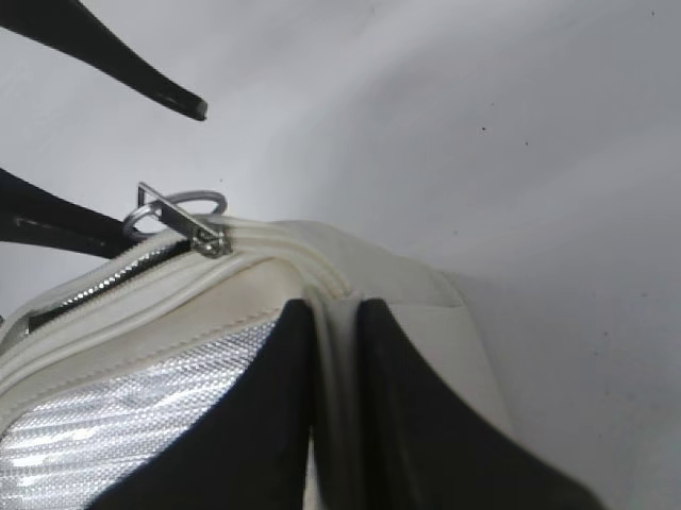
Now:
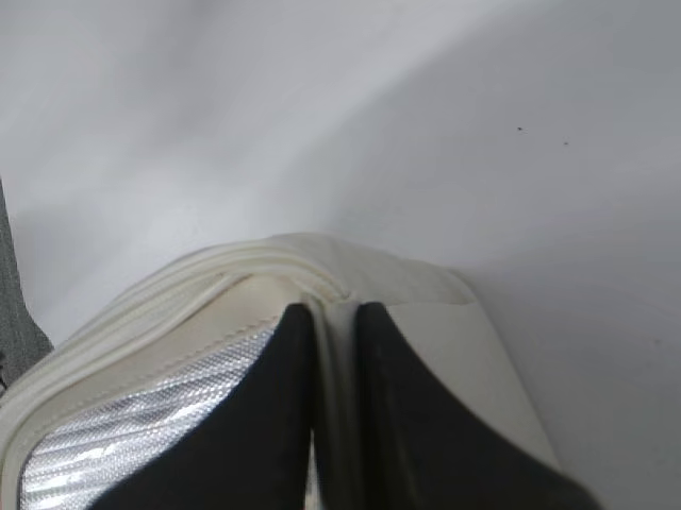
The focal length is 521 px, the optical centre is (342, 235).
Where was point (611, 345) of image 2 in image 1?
[592, 352]
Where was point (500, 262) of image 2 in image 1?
[486, 267]
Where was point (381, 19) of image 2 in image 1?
[376, 19]
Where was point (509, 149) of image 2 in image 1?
[498, 154]
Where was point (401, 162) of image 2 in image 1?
[391, 163]
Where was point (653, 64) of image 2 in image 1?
[643, 76]
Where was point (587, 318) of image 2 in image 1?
[570, 324]
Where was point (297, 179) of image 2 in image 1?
[285, 176]
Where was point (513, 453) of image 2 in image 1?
on the gripper
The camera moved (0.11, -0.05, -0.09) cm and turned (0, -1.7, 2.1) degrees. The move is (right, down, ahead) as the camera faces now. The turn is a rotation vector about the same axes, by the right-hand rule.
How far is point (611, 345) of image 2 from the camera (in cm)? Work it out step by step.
Match in image 1: (592, 352)
Lens distortion: small
Without the rotation = (592, 352) rotated by (0, 1.7, -2.1) degrees = (616, 344)
Parallax in x = 616 − 611 = 5 px, too small to triangulate
Depth ≈ 17.6 cm
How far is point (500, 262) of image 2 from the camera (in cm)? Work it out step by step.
Match in image 1: (486, 267)
Lens distortion: small
Without the rotation = (486, 267) rotated by (0, 1.7, -2.1) degrees = (504, 262)
Parallax in x = 504 − 500 = 4 px, too small to triangulate
Depth ≈ 19.7 cm
